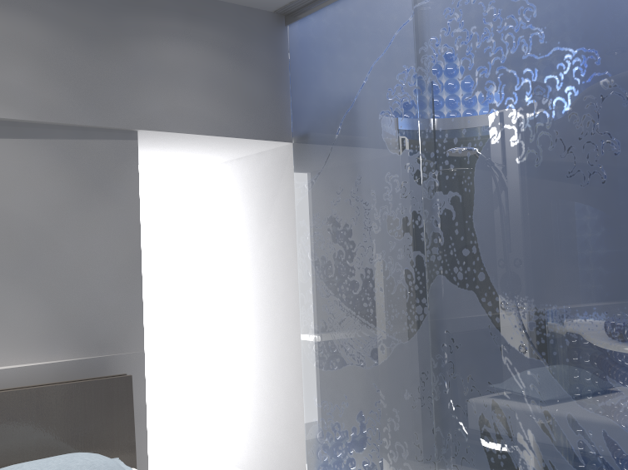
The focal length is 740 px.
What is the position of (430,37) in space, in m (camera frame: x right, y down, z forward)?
(0.52, -0.89, 3.33)

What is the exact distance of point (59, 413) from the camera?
3140mm

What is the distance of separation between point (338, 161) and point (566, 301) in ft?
4.96

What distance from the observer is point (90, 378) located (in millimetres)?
3310

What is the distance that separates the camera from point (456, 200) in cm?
321

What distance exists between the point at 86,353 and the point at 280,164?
5.25 feet

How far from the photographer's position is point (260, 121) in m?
4.12

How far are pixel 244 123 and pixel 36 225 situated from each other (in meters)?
1.27

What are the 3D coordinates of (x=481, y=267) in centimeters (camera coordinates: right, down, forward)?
(70, 14, 311)

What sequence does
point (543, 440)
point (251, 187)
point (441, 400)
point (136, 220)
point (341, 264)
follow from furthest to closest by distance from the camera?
point (251, 187), point (341, 264), point (136, 220), point (441, 400), point (543, 440)

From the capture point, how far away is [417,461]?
345 cm

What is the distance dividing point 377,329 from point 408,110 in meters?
1.08

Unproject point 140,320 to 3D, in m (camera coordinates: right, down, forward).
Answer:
(-0.86, 0.42, 3.63)

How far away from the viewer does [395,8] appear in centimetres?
354

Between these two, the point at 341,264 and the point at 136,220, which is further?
the point at 341,264

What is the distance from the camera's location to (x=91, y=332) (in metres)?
3.47

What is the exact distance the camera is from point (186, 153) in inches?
175

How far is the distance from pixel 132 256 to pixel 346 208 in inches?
43.9

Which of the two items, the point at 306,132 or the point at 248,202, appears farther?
the point at 248,202

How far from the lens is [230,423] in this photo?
4.85m

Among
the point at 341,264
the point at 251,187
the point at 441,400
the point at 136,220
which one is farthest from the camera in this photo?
the point at 251,187

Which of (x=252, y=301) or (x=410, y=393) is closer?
(x=410, y=393)

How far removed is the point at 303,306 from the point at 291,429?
750 mm
